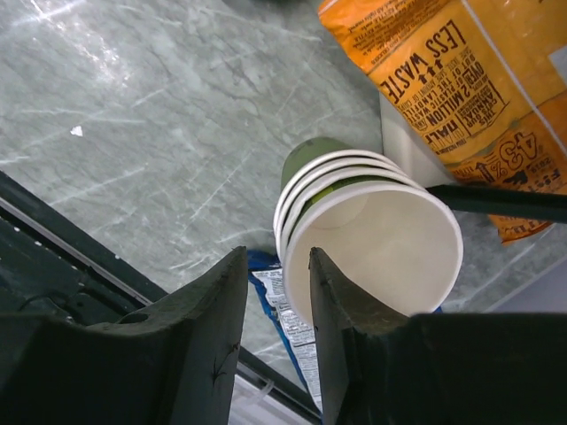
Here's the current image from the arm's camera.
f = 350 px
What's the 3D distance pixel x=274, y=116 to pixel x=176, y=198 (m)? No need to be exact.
0.11 m
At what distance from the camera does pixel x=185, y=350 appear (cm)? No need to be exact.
7 cm
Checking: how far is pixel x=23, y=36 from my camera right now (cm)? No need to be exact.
25 cm
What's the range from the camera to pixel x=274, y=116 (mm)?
291 mm
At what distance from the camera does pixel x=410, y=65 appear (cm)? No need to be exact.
23 cm
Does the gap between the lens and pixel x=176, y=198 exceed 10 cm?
Yep
